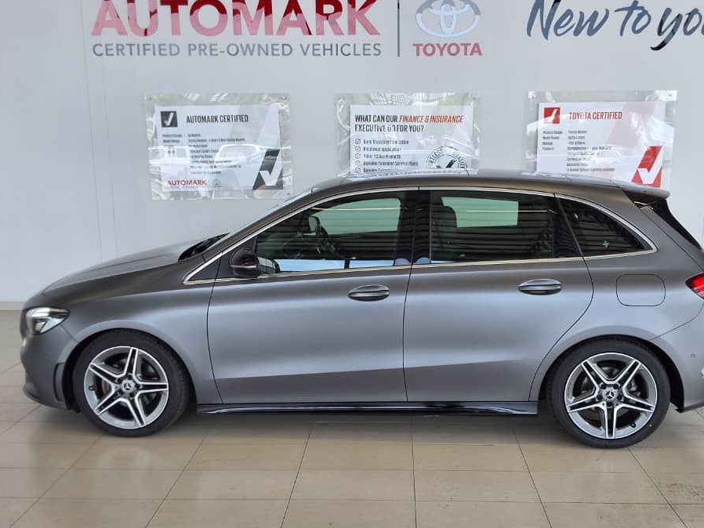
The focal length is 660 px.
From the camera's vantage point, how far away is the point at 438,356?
3.82m

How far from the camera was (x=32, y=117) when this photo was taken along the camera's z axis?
695cm

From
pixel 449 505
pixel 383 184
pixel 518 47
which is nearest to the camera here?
pixel 449 505

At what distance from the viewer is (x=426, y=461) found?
3.83 metres

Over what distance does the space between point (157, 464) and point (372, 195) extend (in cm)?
200

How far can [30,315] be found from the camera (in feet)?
13.6

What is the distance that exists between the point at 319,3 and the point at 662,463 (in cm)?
509

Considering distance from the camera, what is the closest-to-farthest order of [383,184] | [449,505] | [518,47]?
[449,505]
[383,184]
[518,47]

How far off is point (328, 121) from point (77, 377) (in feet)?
12.2

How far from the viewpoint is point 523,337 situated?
12.3 feet

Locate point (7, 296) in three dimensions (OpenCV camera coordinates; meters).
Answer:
(-3.74, 0.35, 7.36)

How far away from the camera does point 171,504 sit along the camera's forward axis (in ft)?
11.2

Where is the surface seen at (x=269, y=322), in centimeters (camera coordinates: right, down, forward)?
(-48, 34, 390)

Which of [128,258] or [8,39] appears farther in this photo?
[8,39]

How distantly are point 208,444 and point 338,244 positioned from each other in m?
1.46

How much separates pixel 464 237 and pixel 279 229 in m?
1.11

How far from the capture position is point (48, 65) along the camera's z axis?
6.84 m

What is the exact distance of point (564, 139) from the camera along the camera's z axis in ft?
21.8

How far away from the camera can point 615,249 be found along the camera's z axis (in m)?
3.80

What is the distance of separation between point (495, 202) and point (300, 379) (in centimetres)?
157

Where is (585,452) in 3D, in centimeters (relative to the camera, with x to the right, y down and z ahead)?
(138, 112, 389)

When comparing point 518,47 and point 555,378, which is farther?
point 518,47

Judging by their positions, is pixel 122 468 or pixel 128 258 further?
pixel 128 258
